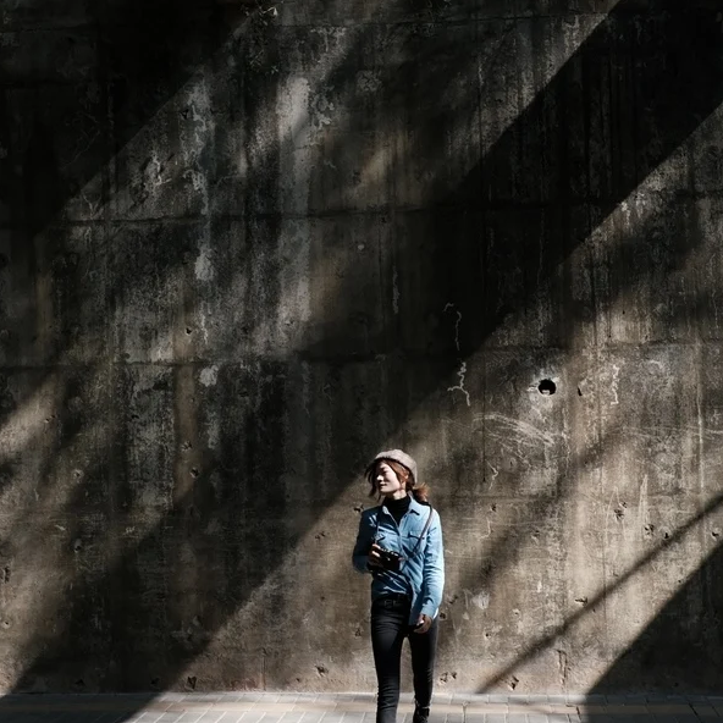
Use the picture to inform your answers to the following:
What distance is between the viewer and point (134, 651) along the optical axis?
8.97 meters

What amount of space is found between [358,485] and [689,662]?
2.73 meters

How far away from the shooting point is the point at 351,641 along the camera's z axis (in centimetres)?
885

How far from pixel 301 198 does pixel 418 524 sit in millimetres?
3312

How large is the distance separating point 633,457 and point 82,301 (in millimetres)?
4389

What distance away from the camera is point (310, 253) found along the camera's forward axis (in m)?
9.15

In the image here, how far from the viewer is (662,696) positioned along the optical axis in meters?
8.53

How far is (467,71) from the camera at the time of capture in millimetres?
9144

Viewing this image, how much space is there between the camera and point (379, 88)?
9213mm

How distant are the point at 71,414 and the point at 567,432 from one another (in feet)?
12.5

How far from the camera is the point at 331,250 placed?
914 cm

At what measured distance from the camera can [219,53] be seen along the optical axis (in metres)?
9.35

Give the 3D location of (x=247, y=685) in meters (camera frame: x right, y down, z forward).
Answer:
(-0.86, 2.45, 8.87)

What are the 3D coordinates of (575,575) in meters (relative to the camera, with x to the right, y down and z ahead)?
(1.58, 1.58, 8.76)

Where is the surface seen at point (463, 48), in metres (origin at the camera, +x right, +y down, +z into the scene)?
(0.78, -2.41, 9.17)

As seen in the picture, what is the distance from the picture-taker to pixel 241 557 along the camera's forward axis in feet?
29.4

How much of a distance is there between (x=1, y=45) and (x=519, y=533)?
5.61 metres

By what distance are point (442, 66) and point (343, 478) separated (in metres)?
3.25
